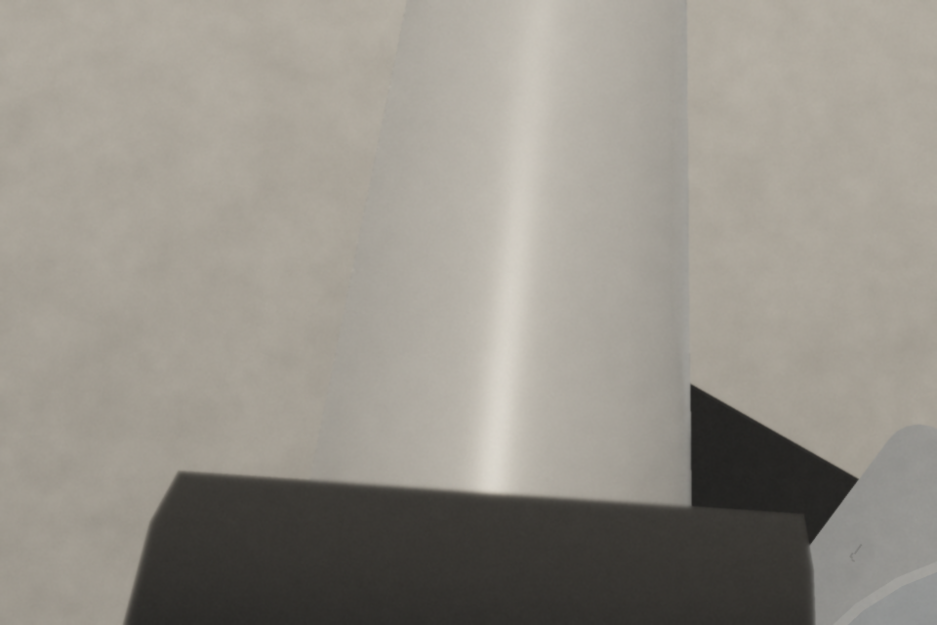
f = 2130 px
From where this photo was taken, how far away is the point at [310, 544] in m?
0.247 m
Give me the depth of the point at [462, 94]. Report lengths in m.
0.346 m
How much farther from the viewer is the point at [368, 105] than the point at [504, 249] in m?
1.496 m
Which sits further from the lens, the point at [89, 114] or the point at [466, 619]?
the point at [89, 114]
Checking: how far is the point at [695, 455] from my camera right now in m?
0.763 m
Distance of the point at [462, 94] relative to the point at [310, 544] in m?
0.118 m
